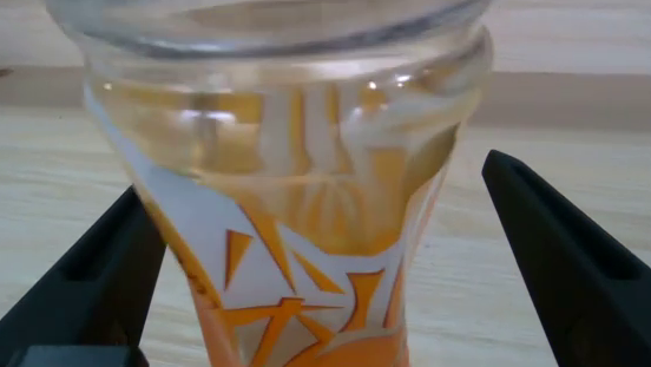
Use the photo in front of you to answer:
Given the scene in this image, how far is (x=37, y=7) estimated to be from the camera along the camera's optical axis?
50.8cm

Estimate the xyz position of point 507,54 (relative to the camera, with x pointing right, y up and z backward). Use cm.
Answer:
(19.2, 13.6, -41.2)

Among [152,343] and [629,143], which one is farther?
[629,143]

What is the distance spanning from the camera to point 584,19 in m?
0.38

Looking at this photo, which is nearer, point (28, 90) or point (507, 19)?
point (507, 19)

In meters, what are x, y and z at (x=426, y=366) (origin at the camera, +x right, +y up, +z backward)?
(0.044, -0.081, -0.172)

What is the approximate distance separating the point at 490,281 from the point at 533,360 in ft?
0.14

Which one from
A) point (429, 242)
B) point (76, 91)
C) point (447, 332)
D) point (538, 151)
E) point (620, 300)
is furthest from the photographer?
point (76, 91)

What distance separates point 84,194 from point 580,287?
0.31 m

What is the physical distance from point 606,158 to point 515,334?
19.5cm

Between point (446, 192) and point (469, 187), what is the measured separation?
18mm

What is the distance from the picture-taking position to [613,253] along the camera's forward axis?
8.2cm

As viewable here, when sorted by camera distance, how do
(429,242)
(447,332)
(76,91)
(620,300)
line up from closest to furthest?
(620,300) < (447,332) < (429,242) < (76,91)

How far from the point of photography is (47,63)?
1.814 feet

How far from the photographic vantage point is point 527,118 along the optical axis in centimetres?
34.5

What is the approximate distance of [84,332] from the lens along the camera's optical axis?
6.3 cm

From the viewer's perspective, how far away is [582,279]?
80 mm

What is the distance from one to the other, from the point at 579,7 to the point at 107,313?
1.514 ft

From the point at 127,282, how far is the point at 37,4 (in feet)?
2.01

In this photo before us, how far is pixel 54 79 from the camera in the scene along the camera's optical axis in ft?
1.67

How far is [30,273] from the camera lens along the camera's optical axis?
223 mm

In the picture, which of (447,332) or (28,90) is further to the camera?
(28,90)

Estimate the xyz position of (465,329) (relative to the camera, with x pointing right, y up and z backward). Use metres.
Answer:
(0.065, -0.068, -0.183)
